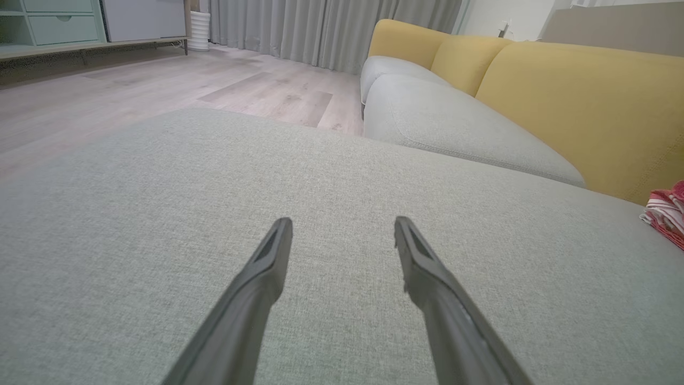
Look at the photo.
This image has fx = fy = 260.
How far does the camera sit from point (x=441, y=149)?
62.6 cm

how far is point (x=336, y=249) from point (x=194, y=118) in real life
33.5 cm

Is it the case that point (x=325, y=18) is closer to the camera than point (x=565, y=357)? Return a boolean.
false

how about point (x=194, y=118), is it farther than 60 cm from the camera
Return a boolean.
false

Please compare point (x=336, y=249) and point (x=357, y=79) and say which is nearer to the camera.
point (x=336, y=249)

